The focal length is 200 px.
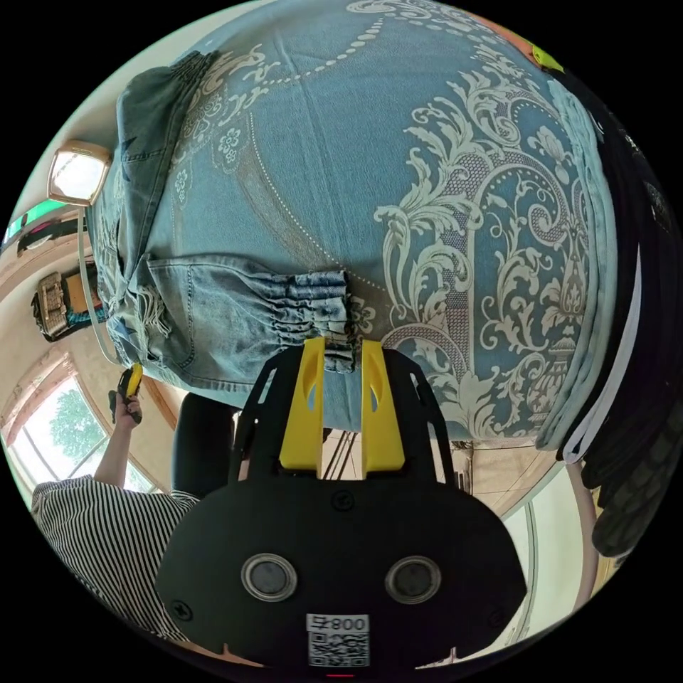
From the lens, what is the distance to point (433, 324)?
0.511 feet

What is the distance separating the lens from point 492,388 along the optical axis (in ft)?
0.523

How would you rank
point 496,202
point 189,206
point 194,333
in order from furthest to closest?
point 194,333 > point 189,206 > point 496,202

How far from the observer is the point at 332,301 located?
159 mm

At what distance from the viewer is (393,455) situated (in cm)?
6.2

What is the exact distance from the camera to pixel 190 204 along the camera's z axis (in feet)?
0.559

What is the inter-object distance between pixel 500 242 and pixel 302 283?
0.167 m

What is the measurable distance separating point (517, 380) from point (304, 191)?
260 mm

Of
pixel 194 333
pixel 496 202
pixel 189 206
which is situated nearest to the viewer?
pixel 496 202

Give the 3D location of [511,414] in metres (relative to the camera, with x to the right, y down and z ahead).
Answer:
(0.178, 0.071, 0.160)

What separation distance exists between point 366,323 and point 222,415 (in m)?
0.469

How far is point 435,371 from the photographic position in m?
0.172

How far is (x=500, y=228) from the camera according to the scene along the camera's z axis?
10.6 centimetres

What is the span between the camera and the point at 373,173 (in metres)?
0.118

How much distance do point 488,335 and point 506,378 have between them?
5.1 centimetres

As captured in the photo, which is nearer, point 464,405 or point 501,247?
point 501,247

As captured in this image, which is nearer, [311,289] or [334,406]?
[311,289]

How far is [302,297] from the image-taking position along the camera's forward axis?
0.172 m

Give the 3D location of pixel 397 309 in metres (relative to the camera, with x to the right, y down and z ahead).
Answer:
(0.044, -0.031, 0.161)

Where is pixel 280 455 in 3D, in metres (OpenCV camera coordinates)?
(-0.022, 0.037, 0.061)

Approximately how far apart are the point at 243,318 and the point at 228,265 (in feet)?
0.207

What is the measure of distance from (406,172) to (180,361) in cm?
39.7

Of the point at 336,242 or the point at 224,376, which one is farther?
the point at 224,376
